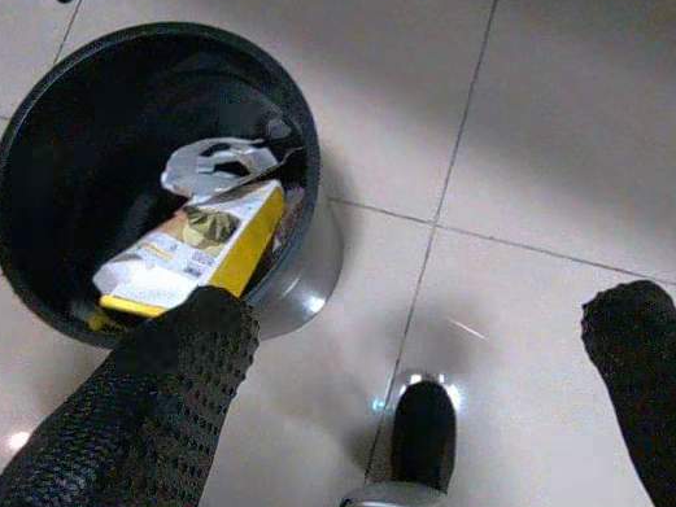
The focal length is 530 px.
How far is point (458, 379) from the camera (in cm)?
58.9
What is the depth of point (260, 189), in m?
0.523
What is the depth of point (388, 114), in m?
0.642
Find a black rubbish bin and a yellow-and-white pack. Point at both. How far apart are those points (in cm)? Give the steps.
Black rubbish bin: at (90, 140), depth ≈ 45.7 cm
Yellow-and-white pack: at (213, 243), depth ≈ 47.1 cm
Difference across the image ≈ 13.7 cm
Depth difference = 47.1 - 45.7 = 1.4 cm
Total distance = sqrt(difference across the image^2 + depth difference^2) = sqrt(13.7^2 + 1.4^2) = 13.8 cm
